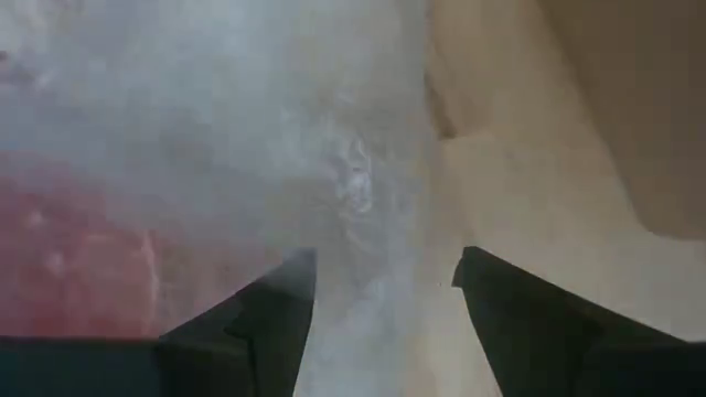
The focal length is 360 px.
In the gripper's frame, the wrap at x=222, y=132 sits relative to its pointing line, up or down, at 2.4 centimetres up.
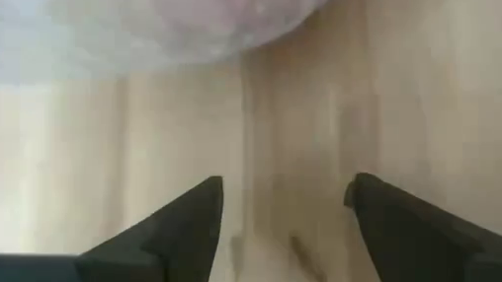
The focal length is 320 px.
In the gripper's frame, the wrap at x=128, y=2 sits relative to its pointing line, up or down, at 6.0 centimetres up.
